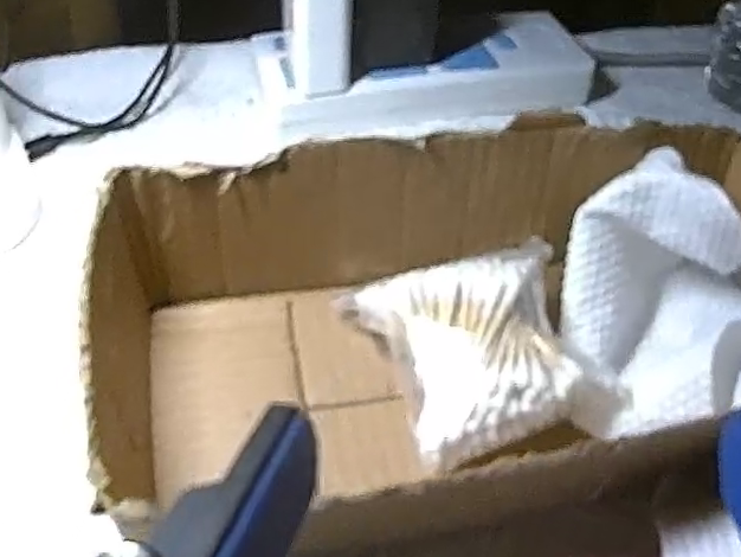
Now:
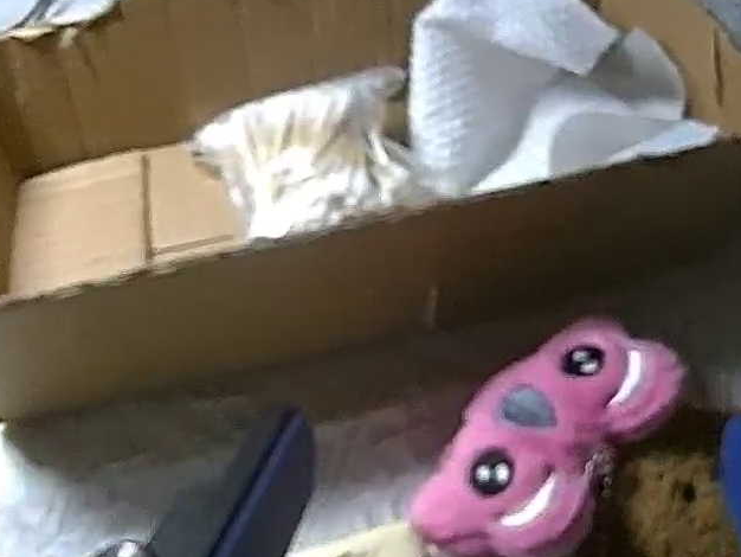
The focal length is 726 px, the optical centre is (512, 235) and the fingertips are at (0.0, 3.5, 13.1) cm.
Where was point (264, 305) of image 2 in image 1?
[445, 493]
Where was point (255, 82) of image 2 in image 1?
[406, 242]
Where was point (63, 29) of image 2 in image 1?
[222, 170]
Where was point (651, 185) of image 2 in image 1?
out of view
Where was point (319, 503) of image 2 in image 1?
out of view
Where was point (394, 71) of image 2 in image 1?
[542, 247]
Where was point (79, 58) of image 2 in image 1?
[235, 202]
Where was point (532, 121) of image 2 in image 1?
[662, 304]
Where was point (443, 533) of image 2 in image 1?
out of view
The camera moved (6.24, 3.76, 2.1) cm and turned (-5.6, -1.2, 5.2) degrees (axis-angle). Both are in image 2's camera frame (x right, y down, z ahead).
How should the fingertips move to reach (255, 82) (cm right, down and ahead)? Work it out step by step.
Same point in image 1: (406, 242)
Lens distortion: too large to triangulate
Depth ≈ 26.5 cm
Right of the camera ≈ -10.0 cm
Down from the camera ≈ -6.0 cm
Offset = (right, down, depth) − fingertips = (-10.0, -6.0, 26.5) − (0.0, 3.5, 13.1) = (-10.0, -9.5, 13.4) cm
Would closing now pinch that exact spot? no
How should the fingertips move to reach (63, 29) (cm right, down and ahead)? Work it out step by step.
Same point in image 1: (222, 170)
Lens distortion: too large to triangulate
Depth ≈ 21.7 cm
Right of the camera ≈ -16.2 cm
Down from the camera ≈ -7.4 cm
Offset = (right, down, depth) − fingertips = (-16.2, -7.4, 21.7) − (0.0, 3.5, 13.1) = (-16.2, -10.9, 8.6) cm
Would closing now pinch that exact spot? no
